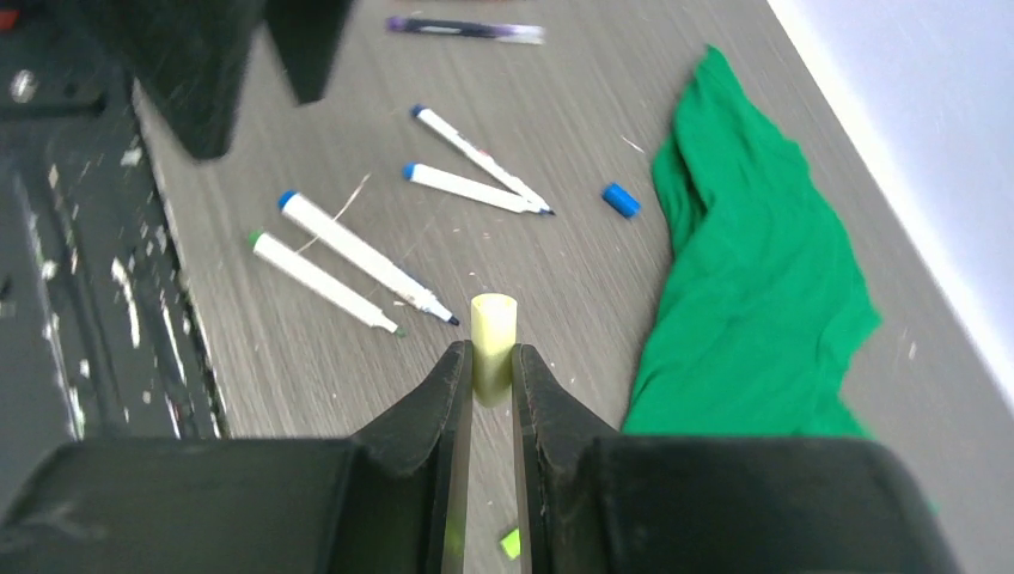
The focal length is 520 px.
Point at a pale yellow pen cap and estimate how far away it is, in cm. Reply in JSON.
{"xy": [494, 330], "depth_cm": 13.6}
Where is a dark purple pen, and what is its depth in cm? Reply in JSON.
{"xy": [466, 29], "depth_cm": 44.2}
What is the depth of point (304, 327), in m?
0.314
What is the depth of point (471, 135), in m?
0.411
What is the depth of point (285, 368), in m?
0.303
